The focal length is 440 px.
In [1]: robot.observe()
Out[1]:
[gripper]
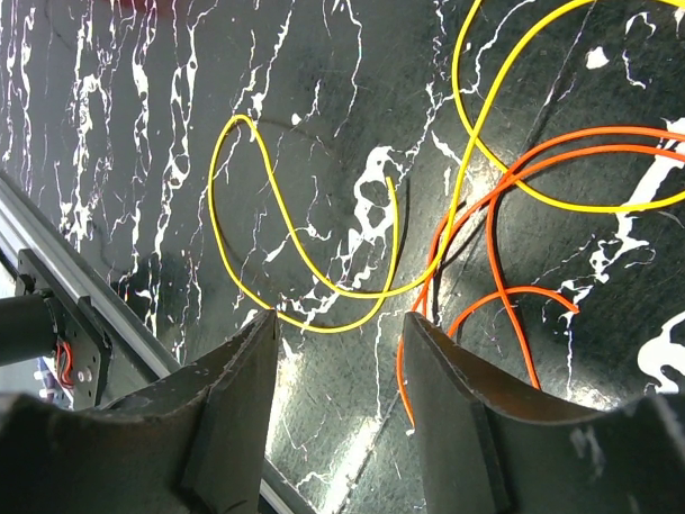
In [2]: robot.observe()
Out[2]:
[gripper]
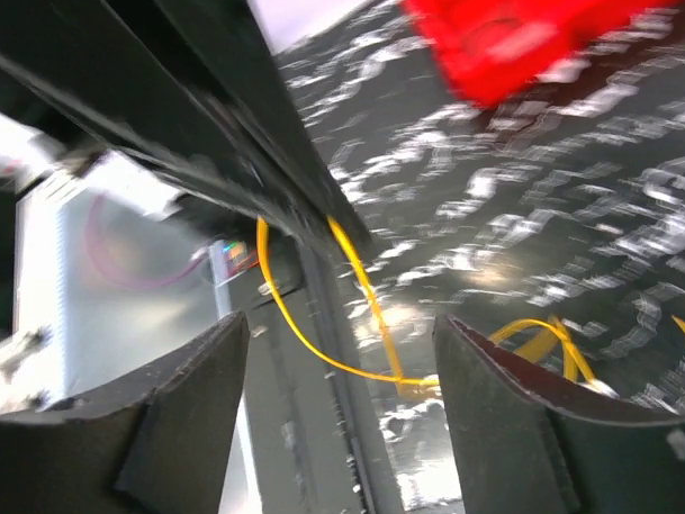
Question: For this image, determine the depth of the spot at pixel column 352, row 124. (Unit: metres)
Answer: about 0.541m

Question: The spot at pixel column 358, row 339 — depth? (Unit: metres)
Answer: about 0.467m

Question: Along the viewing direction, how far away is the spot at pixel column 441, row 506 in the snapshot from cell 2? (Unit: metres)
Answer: about 0.388m

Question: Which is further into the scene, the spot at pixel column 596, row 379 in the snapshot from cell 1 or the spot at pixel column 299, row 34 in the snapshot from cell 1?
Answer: the spot at pixel column 299, row 34 in the snapshot from cell 1

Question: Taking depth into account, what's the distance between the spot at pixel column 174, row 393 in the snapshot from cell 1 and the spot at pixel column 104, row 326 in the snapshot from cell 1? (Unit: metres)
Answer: about 0.361m

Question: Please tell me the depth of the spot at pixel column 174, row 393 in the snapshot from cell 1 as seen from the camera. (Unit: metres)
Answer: about 0.080m

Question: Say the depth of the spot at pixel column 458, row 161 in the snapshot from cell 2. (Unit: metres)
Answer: about 0.463m

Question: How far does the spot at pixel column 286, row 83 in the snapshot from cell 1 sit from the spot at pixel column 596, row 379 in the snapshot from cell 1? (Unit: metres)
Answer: about 0.194m

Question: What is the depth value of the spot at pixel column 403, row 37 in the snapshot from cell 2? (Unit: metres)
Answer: about 0.537m

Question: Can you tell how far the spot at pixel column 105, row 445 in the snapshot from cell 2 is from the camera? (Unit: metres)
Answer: about 0.060m

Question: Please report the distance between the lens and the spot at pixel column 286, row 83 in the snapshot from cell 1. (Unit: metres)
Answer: about 0.229m

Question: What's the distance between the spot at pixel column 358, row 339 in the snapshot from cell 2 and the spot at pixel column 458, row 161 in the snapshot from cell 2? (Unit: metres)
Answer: about 0.215m

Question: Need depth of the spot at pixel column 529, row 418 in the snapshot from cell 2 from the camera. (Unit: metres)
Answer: about 0.073m

